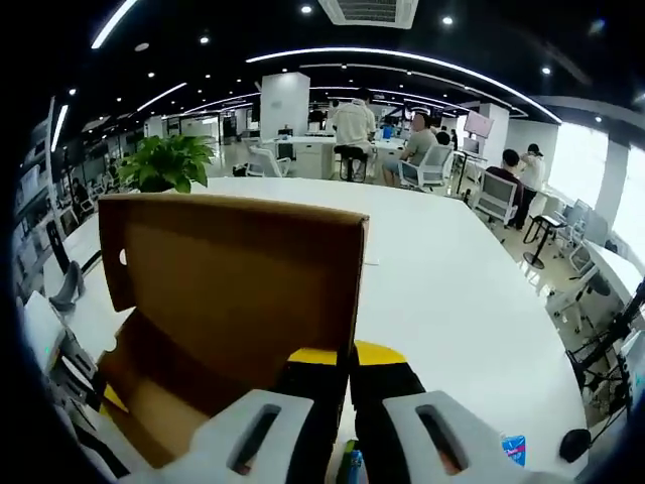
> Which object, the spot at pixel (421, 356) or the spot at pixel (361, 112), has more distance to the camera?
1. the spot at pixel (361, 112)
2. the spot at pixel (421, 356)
1. the spot at pixel (361, 112)
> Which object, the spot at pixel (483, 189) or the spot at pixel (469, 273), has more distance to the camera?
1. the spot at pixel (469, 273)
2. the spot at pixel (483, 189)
2. the spot at pixel (483, 189)
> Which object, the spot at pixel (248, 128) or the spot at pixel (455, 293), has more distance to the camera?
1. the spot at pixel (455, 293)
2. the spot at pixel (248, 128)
2. the spot at pixel (248, 128)
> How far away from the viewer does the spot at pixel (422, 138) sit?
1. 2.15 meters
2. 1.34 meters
1. 2.15 meters
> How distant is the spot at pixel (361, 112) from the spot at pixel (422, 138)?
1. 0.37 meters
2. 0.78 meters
2. 0.78 meters
